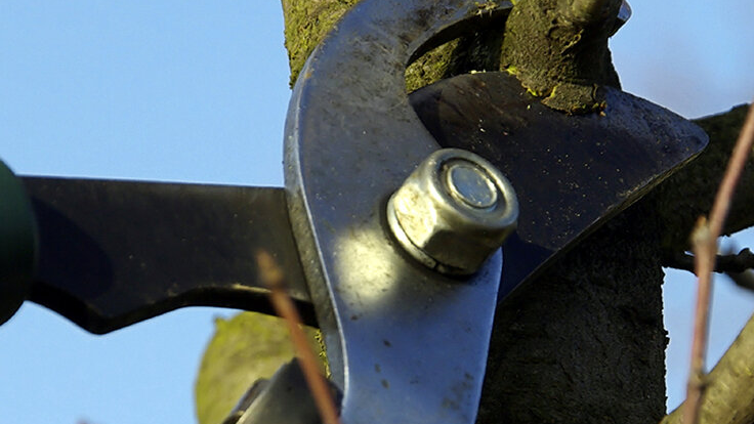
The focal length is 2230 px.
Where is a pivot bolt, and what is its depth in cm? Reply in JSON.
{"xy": [453, 211], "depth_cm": 35.1}
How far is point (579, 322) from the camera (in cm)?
38.3
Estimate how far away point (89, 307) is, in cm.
34.3
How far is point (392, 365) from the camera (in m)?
0.347
